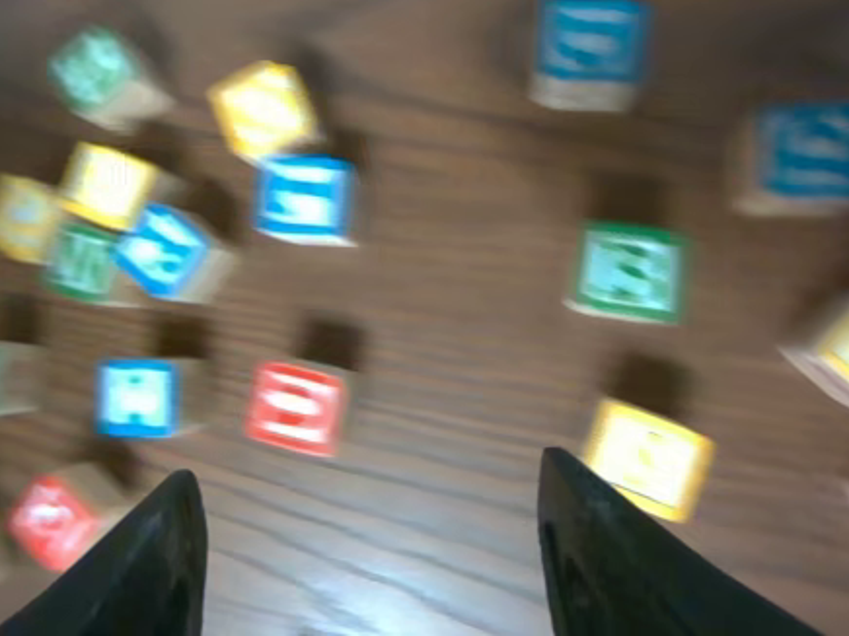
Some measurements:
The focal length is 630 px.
In which direction and by how much should the end effector translate sideways to align with the yellow block @ (18,216)?
Answer:
Left: 0.146 m.
Estimate the straight-line distance from the gripper tips to the red-faced block @ (300,403).
Answer:
Roughly 0.144 m.
From the camera, how far is the yellow block @ (18,216)?
Answer:
Roughly 0.273 m.
